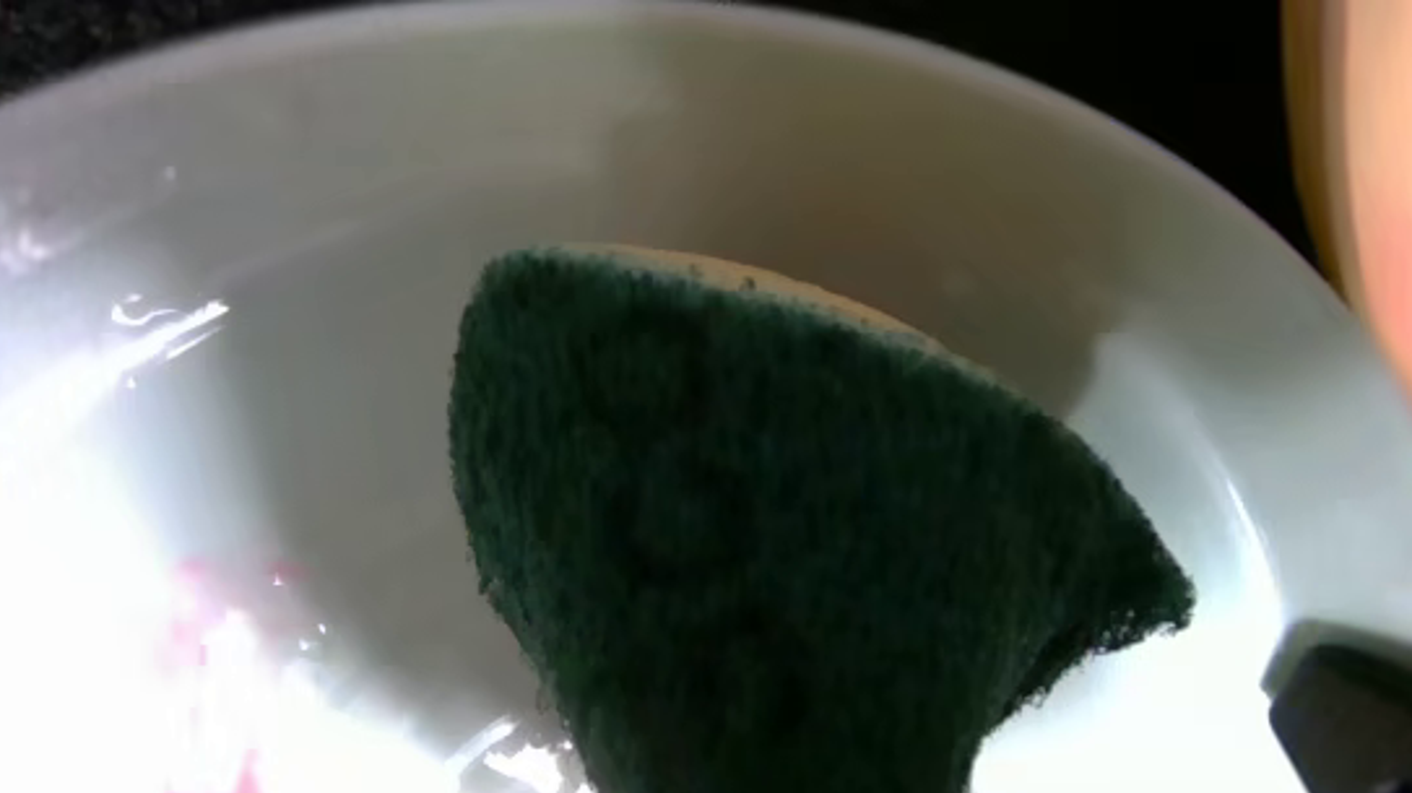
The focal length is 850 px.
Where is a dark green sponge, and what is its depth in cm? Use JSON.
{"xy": [810, 549], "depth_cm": 6.2}
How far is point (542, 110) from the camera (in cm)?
6.7
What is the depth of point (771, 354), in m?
0.061
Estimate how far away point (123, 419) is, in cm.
7.4
